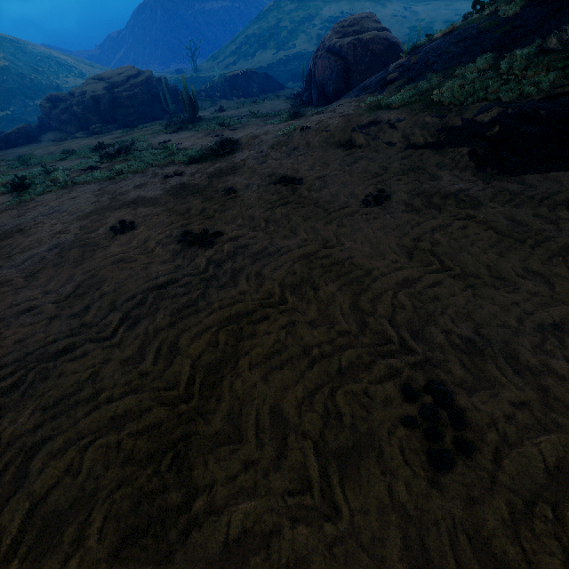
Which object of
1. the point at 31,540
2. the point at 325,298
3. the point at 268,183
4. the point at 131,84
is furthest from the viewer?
the point at 131,84

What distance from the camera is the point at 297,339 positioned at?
112 inches

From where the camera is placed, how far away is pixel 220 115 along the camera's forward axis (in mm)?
25172

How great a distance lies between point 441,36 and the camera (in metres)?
10.7

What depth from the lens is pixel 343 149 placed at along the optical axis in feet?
24.4

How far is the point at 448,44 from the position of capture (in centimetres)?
988

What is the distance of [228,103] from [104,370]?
41.2m

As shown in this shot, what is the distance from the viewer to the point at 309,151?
314 inches

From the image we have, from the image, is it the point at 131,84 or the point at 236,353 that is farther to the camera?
the point at 131,84

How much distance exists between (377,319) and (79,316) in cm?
368

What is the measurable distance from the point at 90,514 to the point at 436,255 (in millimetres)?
4123

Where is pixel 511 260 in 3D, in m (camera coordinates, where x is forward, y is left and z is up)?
(3.29, -2.63, 0.27)

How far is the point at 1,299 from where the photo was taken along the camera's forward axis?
4.25 m

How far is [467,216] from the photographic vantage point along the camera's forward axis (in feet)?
13.9

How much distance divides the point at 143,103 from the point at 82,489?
36140mm

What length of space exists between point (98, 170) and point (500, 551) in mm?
13938

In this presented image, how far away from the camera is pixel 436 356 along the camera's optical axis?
2.46 meters

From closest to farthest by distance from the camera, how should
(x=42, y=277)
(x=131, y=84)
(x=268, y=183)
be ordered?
(x=42, y=277)
(x=268, y=183)
(x=131, y=84)

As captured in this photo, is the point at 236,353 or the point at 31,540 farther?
the point at 236,353

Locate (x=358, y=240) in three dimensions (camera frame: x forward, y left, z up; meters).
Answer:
(4.14, -1.08, 0.64)

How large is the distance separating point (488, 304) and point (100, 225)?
23.5ft

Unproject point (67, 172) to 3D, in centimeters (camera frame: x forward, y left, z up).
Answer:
(1165, 890, 457)
